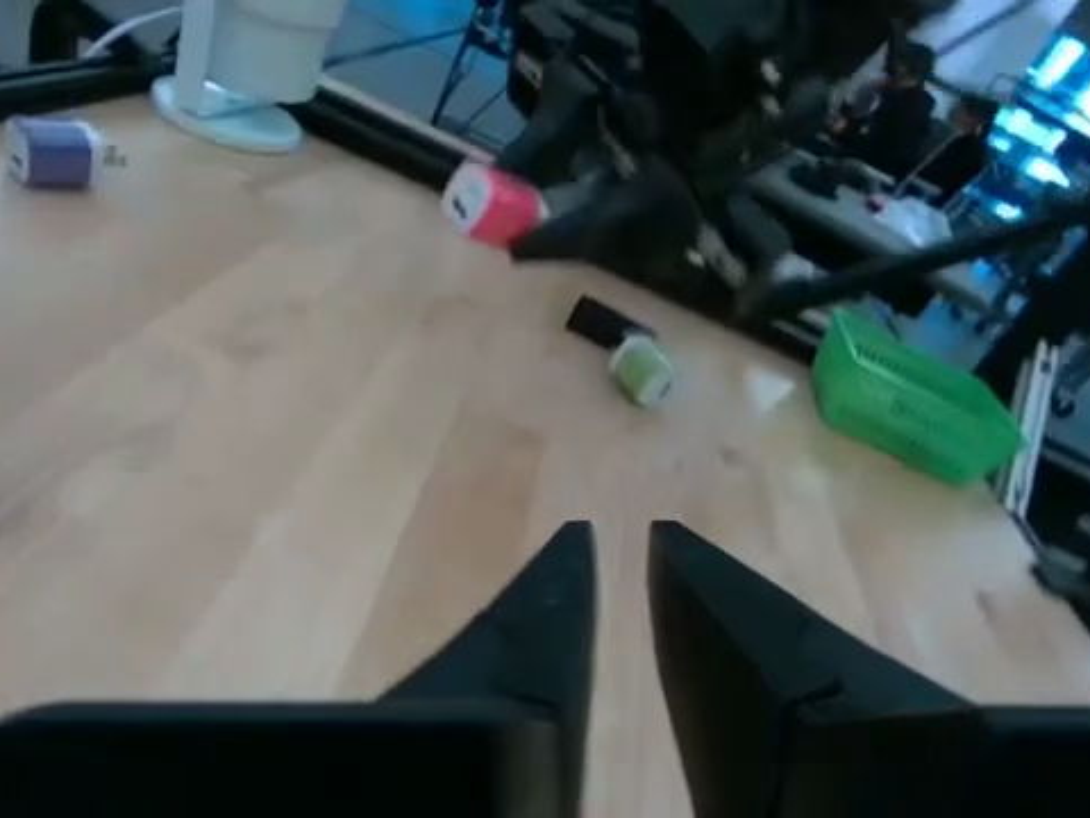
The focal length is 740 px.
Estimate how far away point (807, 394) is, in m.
0.593
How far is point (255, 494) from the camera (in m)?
0.274
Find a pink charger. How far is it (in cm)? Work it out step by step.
Location: (493, 207)
Opposite edges: (447, 185), (532, 227)
Apparent size = sqrt((532 - 447)^2 + (227 - 185)^2) = 95 px
Physical size ≈ 4.0 cm
Depth = focal length * physical size / apparent size = 740 * 4.0 / 95 = 31.2 cm
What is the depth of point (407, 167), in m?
0.602
